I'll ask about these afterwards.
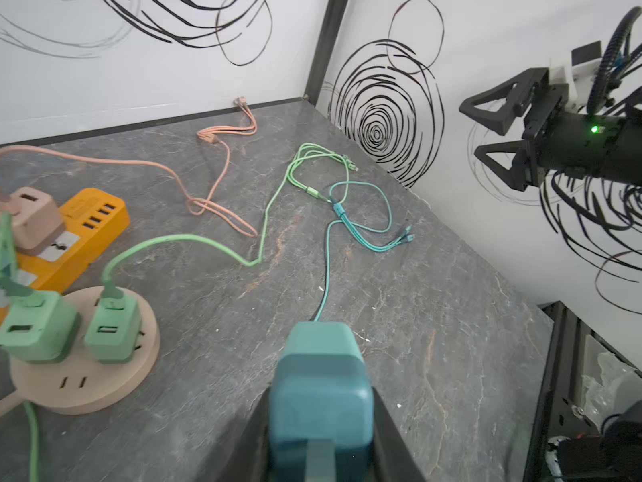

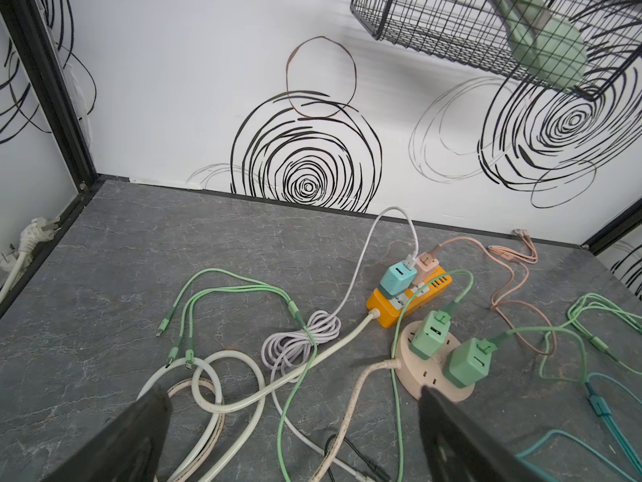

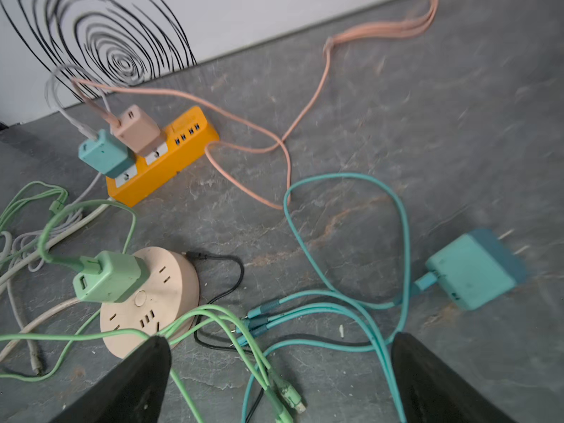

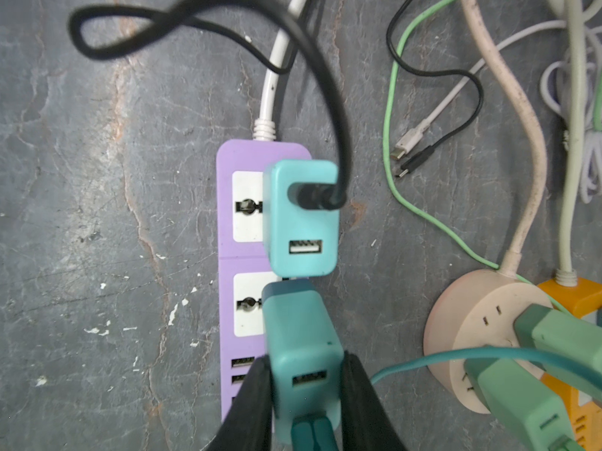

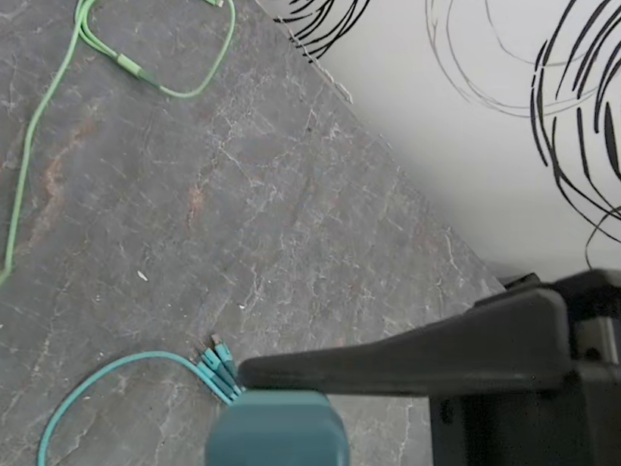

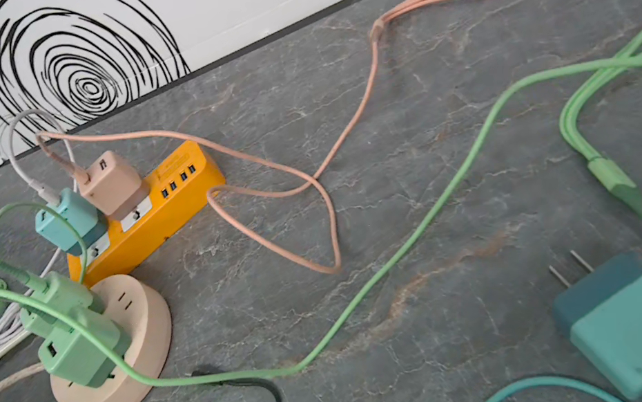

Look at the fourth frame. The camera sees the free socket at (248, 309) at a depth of 14 centimetres.
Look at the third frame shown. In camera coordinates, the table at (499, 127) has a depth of 22 centimetres.
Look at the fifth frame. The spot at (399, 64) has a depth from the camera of 62 centimetres.
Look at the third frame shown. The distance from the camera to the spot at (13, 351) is 30 centimetres.
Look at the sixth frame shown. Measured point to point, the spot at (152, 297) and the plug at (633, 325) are 30 centimetres apart.
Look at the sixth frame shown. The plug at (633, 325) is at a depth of 22 centimetres.
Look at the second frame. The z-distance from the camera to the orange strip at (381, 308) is 41 centimetres.
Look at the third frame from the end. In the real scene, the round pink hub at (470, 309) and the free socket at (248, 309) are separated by 15 centimetres, point to point.
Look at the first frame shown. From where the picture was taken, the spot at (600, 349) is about 49 centimetres away.
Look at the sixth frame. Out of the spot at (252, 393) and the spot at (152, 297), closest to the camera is the spot at (252, 393).
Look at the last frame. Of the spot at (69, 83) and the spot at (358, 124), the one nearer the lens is the spot at (358, 124).
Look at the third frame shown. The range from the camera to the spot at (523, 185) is 20 centimetres.
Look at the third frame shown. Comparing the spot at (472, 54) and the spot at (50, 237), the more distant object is the spot at (50, 237).
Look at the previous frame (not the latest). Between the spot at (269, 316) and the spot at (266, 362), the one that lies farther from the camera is the spot at (269, 316).
